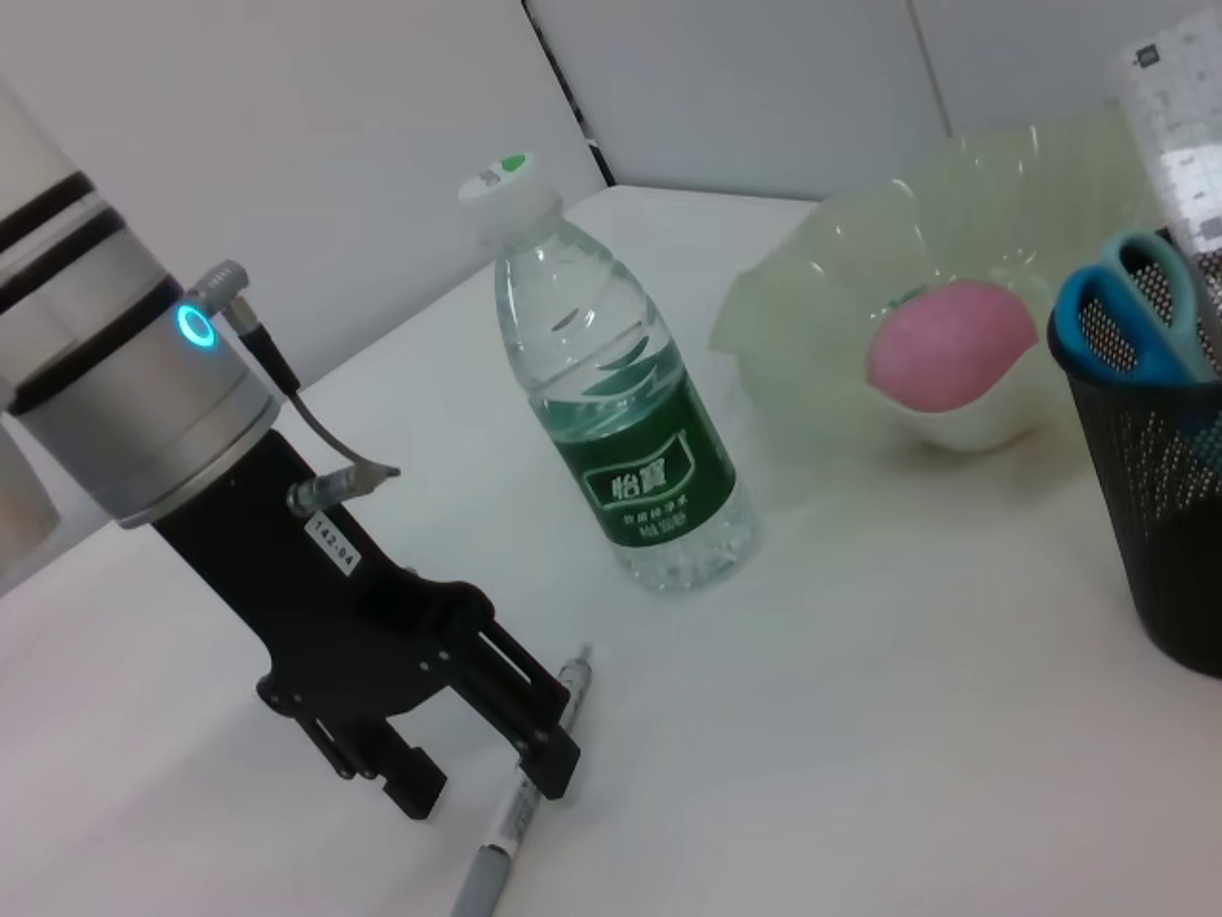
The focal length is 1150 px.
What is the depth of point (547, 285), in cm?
40.5
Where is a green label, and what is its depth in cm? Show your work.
Location: (631, 440)
Edge pixels: (591, 504), (717, 440)
Size in pixels = √((717 - 591)² + (504 - 440)²) = 141 px
Actual size ≈ 5.4 cm
Distance from the camera = focal length × actual size / size in pixels = 1150 × 5.4 / 141 = 44.0 cm
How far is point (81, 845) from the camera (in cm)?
50.7
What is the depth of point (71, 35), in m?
0.747
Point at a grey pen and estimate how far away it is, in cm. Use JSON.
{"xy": [512, 822], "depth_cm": 39.2}
